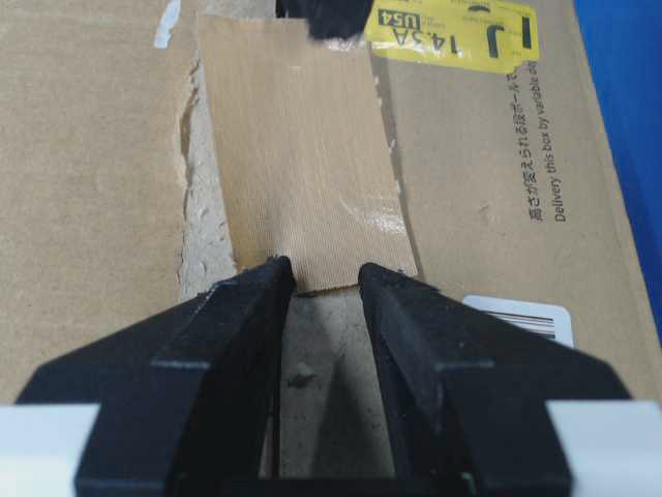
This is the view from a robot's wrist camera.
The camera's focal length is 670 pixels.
Q1. Distance of the yellow sticker seen at (449, 36) from camera < 520mm? Format: JSON
A1. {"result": true}

Q2. The surface at (486, 129) is how far from the camera? Answer in millimeters. Format: JSON
A2. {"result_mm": 207}

Q3. Depth estimate for the surface at (291, 250), please. Answer in millimeters. Format: JSON
A3. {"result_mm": 176}

Q4. Say the depth of the surface at (548, 271). Answer in millimeters. Format: JSON
A4. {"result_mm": 192}

Q5. So how far away from us is the surface at (427, 58) in this picture? Answer in millimeters. Format: JSON
A5. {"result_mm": 213}

